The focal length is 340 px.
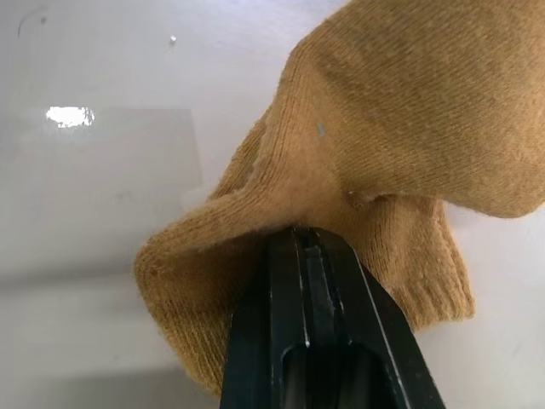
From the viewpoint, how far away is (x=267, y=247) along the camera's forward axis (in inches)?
3.05

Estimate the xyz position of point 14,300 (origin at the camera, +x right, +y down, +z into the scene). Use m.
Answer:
(-0.063, 0.024, 0.082)

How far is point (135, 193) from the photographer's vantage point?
9.9cm

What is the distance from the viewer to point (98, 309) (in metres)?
0.083

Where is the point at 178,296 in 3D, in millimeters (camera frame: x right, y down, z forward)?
(-20, 21, 77)

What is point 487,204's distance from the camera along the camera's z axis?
0.083m

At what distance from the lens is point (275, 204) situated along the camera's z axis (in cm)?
7.5

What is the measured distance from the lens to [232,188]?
0.079 meters

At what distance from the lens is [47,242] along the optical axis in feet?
0.290

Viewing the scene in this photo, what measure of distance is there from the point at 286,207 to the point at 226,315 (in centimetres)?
2.9

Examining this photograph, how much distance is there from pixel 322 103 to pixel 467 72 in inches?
1.21

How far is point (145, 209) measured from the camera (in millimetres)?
97

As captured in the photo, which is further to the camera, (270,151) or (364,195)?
(364,195)

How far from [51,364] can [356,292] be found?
0.072 m

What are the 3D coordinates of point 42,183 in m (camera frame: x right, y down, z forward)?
(-0.064, -0.006, 0.095)

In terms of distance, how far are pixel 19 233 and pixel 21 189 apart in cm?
1.3

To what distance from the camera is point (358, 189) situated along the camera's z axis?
0.304ft

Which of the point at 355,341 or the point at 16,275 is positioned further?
the point at 16,275
